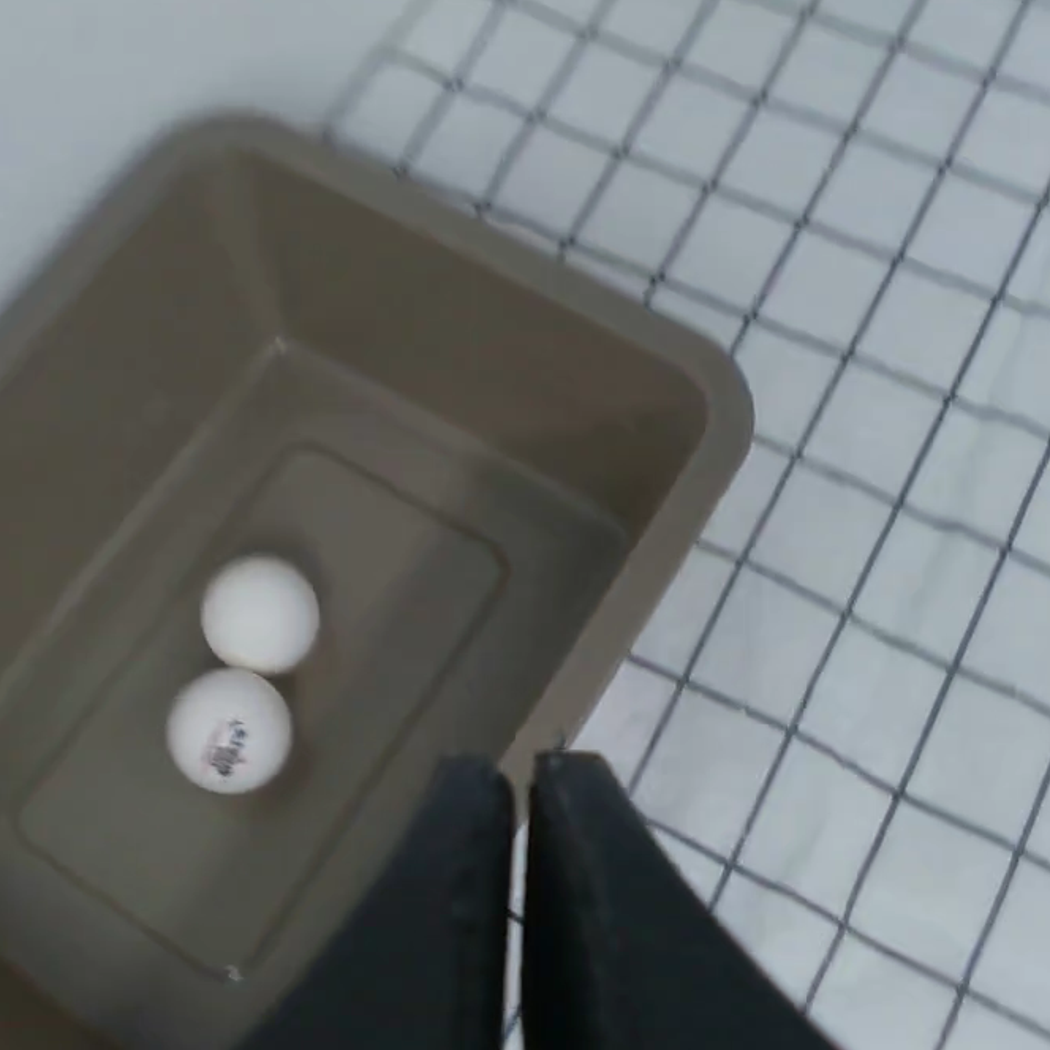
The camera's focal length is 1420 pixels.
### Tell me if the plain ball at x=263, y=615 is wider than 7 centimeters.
no

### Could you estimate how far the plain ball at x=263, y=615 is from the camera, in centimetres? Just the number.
46.8

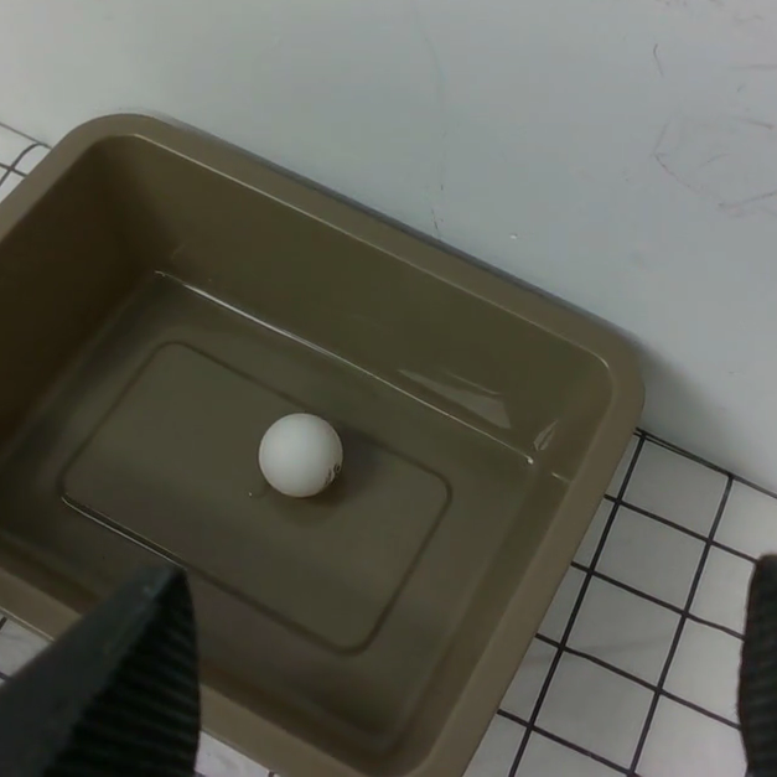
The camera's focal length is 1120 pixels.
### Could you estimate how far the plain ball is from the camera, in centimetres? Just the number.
54.1

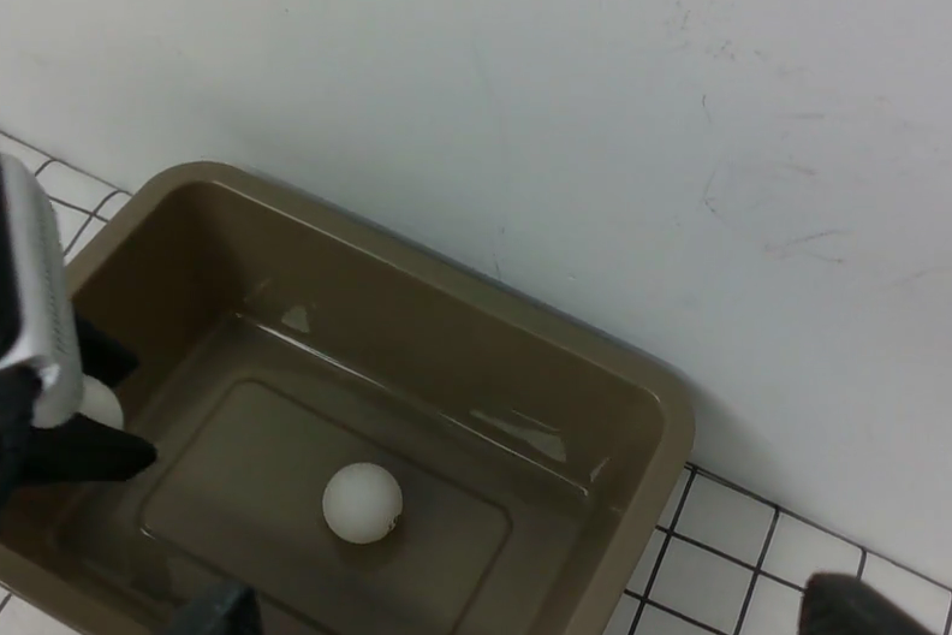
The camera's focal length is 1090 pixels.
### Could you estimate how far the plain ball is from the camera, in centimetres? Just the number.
54.9

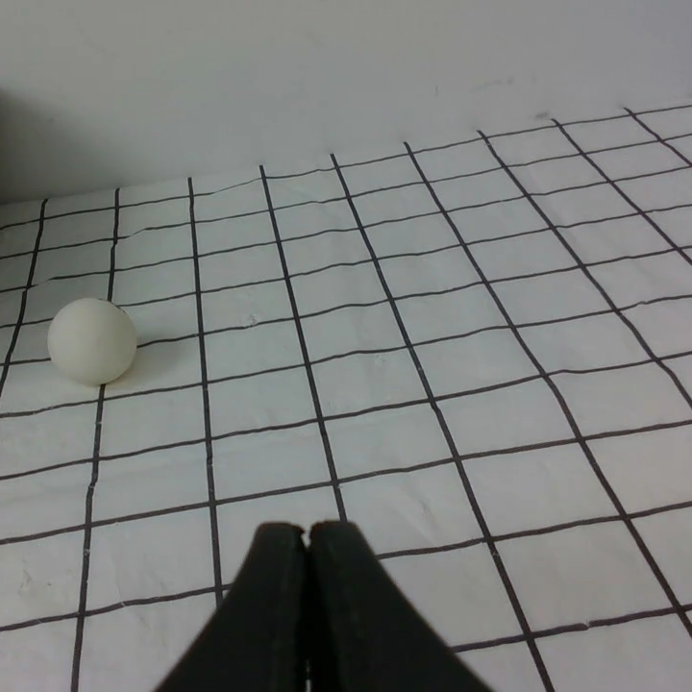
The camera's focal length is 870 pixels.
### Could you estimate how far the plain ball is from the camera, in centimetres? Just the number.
39.5

